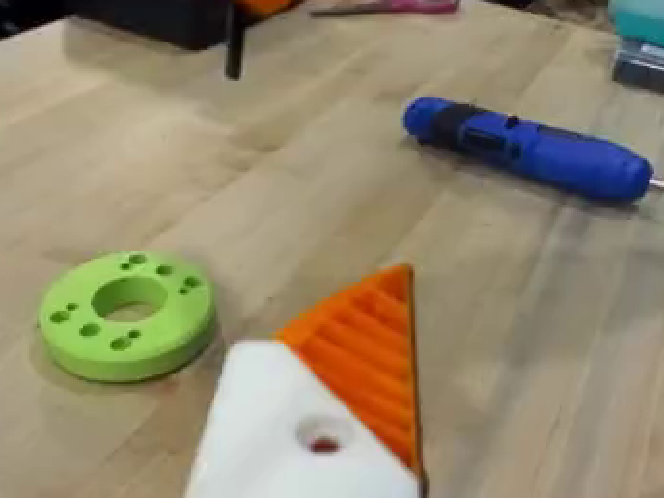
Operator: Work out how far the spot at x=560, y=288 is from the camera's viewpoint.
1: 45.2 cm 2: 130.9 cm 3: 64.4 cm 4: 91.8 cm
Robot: 1
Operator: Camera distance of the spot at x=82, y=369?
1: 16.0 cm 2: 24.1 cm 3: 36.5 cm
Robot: 3
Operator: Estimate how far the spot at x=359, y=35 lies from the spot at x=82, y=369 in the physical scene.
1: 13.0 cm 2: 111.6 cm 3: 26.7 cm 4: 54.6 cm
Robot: 4
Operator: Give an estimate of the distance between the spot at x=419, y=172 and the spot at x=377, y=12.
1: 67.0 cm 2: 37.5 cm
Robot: 2
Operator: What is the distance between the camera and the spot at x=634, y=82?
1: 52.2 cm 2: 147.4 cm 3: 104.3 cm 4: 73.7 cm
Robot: 4
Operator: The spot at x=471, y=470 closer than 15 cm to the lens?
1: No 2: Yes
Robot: 1
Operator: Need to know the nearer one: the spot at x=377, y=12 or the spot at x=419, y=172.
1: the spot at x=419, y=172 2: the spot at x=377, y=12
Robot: 1
